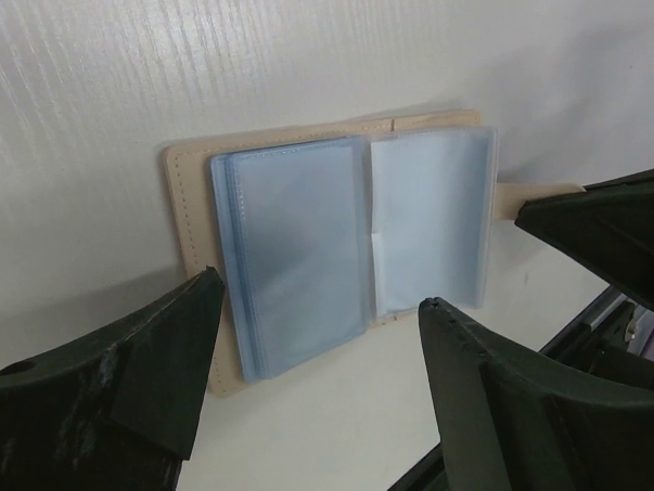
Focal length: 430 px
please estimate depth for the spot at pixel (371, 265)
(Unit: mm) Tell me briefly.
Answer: The depth is 205 mm.
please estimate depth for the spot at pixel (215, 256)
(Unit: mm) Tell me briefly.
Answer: The depth is 162 mm.
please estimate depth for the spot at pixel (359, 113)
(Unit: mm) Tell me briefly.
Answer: The depth is 188 mm.
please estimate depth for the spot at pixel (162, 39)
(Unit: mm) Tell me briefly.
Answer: The depth is 136 mm.
